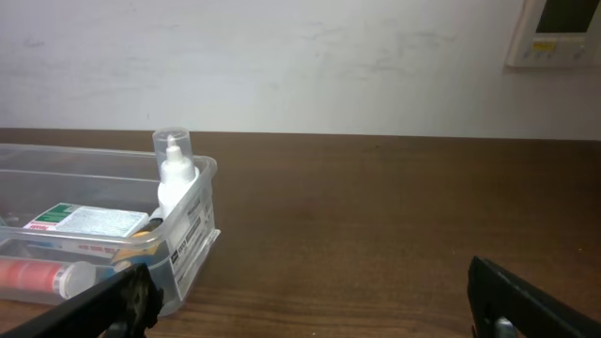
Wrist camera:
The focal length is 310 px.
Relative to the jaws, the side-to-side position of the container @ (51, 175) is 30 centimetres left.
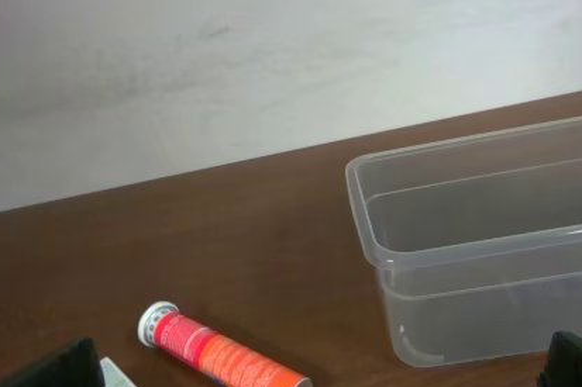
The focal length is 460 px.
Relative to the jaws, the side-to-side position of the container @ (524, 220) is 16 centimetres right.
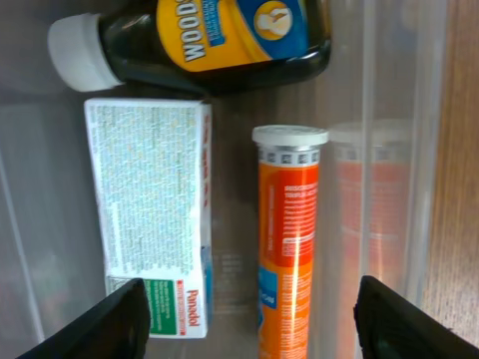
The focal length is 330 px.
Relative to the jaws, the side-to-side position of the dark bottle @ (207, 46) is 2 centimetres left.
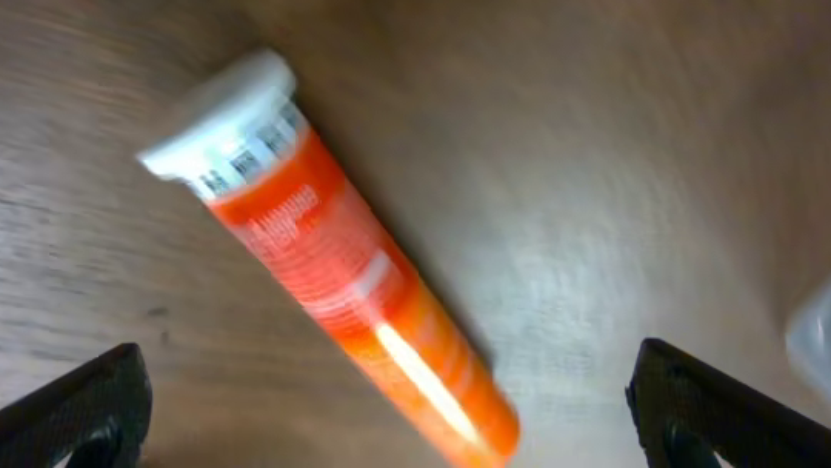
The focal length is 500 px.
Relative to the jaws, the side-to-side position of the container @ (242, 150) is 3 centimetres left.
